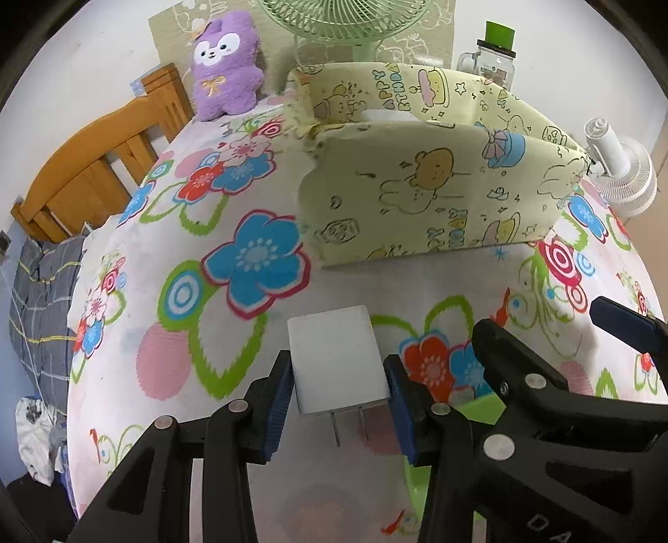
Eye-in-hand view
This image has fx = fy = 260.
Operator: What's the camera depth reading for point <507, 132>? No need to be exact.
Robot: 8 centimeters
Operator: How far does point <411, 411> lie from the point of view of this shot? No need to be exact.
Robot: 7 centimeters
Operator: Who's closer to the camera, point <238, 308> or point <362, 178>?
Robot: Point <362, 178>
